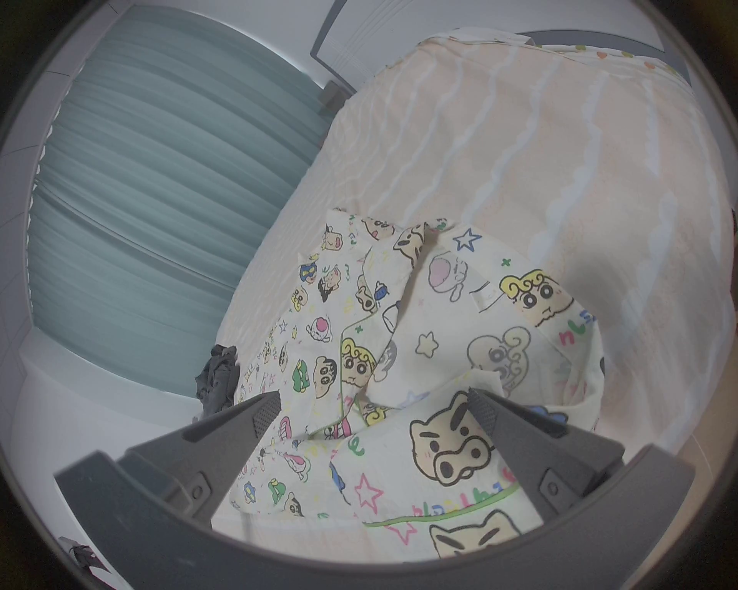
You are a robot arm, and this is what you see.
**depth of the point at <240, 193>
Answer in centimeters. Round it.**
approx. 119cm

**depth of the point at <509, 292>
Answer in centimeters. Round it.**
approx. 12cm

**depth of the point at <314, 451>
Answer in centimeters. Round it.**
approx. 15cm

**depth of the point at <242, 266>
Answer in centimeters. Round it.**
approx. 145cm

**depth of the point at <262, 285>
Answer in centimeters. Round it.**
approx. 67cm

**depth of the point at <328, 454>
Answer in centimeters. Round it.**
approx. 14cm

